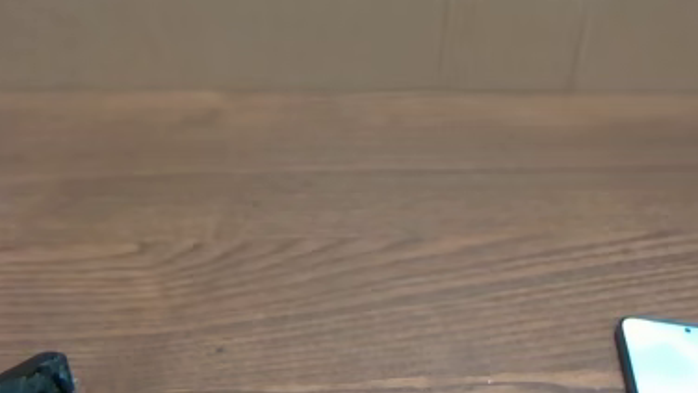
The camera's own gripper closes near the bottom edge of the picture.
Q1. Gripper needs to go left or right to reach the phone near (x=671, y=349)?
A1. right

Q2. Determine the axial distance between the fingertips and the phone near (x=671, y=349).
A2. ~17.7 cm

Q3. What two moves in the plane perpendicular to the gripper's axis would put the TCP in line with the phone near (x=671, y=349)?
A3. 16.1 cm right, 15.5 cm down

